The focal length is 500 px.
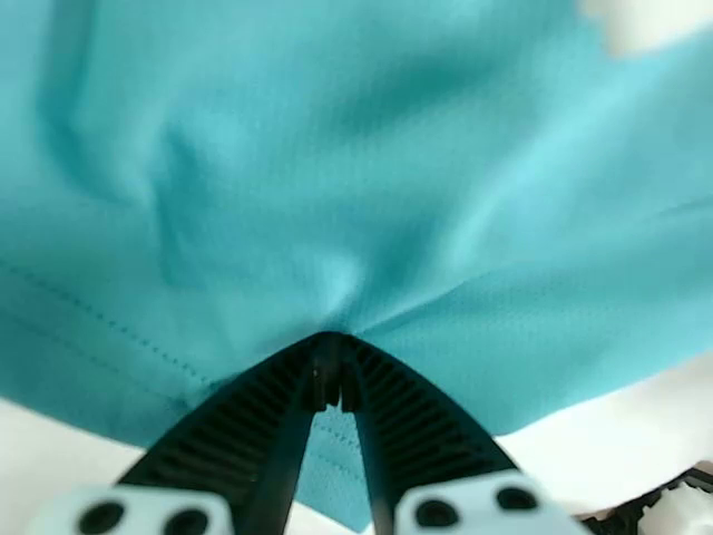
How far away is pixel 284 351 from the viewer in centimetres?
11.5

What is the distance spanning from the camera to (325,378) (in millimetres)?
115

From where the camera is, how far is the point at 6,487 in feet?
0.38

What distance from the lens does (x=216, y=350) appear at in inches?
4.78

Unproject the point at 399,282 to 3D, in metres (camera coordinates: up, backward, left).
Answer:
(-0.004, -0.121, -0.010)

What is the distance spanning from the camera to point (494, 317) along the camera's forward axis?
13.4cm

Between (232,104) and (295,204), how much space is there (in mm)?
23

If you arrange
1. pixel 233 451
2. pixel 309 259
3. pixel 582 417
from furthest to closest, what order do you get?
pixel 582 417 > pixel 309 259 > pixel 233 451

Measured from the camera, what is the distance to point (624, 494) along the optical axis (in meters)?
0.20

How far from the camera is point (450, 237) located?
11.7 cm

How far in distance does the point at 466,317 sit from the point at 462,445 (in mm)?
47

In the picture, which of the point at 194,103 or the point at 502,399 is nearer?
the point at 194,103

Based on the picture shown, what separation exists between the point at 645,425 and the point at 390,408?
0.11 metres

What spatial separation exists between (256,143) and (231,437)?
56 millimetres

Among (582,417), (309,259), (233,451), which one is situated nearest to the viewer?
(233,451)

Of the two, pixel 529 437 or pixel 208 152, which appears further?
pixel 529 437

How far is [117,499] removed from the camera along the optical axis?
7.5 cm

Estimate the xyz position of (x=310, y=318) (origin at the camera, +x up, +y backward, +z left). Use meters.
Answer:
(-0.012, -0.121, 0.011)

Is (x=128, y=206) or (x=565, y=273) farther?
(x=565, y=273)

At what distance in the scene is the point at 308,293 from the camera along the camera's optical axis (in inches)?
4.64

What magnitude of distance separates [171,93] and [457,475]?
8.3 centimetres

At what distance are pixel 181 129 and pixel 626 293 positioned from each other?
121 millimetres

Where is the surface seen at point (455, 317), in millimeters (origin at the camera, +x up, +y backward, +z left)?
(-13, -132, -26)
